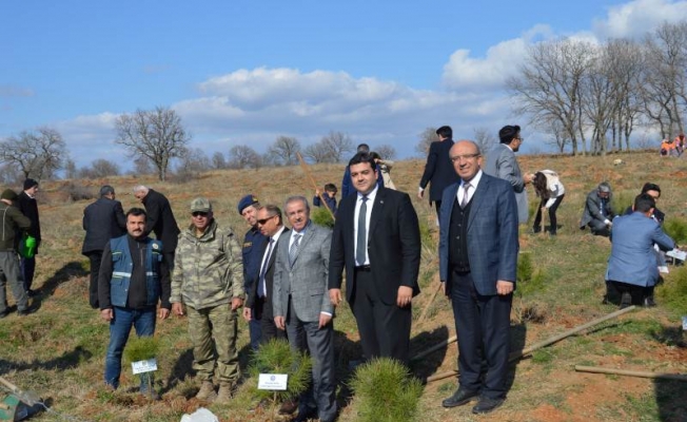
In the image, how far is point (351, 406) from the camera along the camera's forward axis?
524 centimetres

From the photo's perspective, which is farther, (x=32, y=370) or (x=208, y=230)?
(x=32, y=370)

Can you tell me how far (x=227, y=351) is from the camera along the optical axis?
5590mm

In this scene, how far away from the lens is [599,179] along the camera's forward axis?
21.8 metres

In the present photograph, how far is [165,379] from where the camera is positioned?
22.4 ft

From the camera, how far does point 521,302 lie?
6.64m

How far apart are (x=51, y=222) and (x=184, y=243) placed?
15.6 m

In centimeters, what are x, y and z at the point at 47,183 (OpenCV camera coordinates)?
(-2108, -199, 4394)

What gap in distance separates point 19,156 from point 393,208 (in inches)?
1983

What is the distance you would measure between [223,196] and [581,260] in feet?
60.7

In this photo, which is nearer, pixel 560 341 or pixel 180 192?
pixel 560 341

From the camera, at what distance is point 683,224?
9594 mm

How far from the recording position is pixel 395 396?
3.45 meters

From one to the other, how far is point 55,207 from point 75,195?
4326 millimetres

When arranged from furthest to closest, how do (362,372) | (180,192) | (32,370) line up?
(180,192), (32,370), (362,372)

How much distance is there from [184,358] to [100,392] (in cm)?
168

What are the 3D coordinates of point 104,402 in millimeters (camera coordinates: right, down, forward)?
(-2247, 1801, 5801)

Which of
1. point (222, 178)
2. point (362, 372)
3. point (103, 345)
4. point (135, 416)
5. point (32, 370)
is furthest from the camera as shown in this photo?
point (222, 178)

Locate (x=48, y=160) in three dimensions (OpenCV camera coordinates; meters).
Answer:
(-23.26, -3.95, 48.66)

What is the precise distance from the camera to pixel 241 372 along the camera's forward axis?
6.76 metres

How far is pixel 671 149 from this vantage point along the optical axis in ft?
98.4

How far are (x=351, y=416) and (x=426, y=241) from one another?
16.4ft
